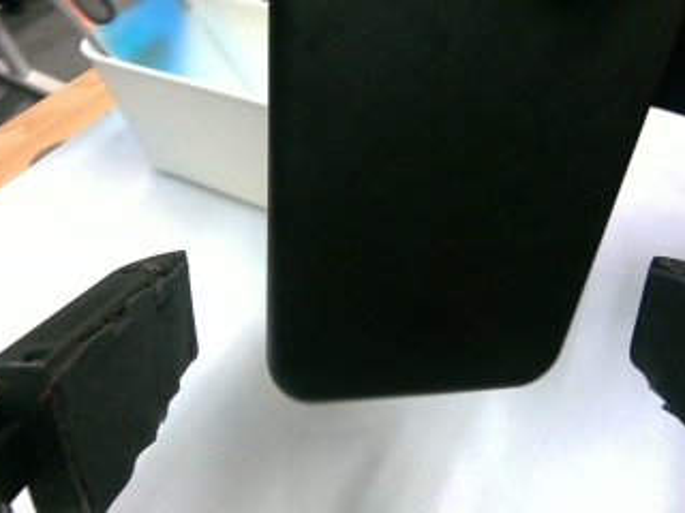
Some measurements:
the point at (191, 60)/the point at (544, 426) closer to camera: point at (544, 426)
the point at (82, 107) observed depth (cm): 43.8
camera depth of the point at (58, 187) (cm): 34.5
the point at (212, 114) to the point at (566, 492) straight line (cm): 26.2
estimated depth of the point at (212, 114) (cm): 26.0
